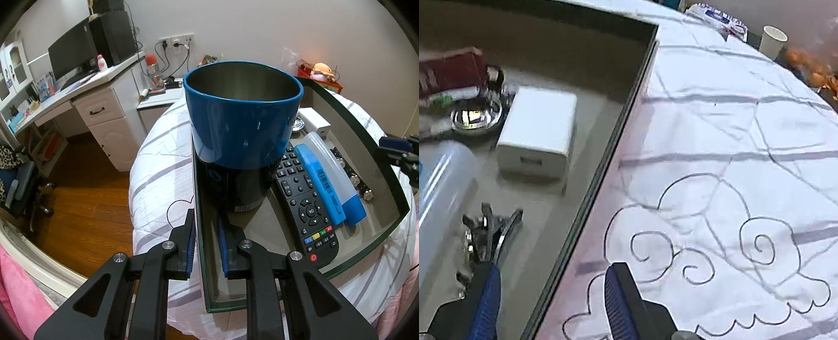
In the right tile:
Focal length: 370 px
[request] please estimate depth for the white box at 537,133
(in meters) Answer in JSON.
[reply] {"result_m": 0.201}
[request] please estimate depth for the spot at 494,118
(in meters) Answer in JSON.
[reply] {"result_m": 0.212}
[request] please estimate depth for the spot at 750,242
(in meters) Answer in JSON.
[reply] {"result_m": 0.211}
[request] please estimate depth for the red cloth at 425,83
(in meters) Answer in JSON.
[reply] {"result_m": 0.207}
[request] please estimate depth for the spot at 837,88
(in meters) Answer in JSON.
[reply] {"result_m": 0.979}
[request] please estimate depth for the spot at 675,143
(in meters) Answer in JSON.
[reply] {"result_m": 0.251}
